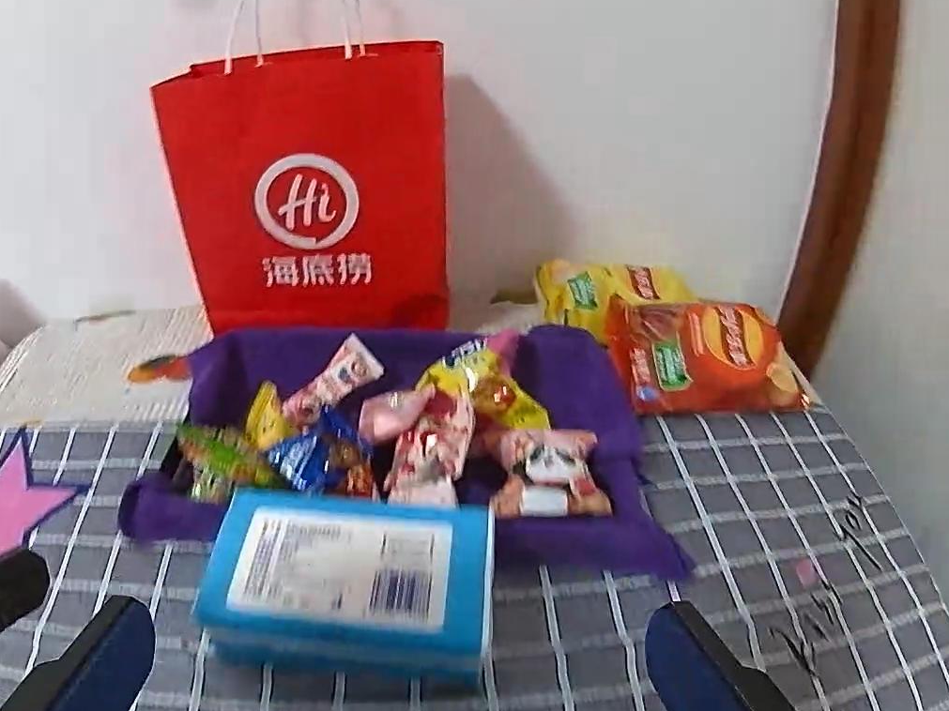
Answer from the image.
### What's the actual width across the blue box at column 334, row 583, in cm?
Roughly 9.6 centimetres.

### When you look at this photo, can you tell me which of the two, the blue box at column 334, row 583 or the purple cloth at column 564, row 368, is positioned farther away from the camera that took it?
The purple cloth.

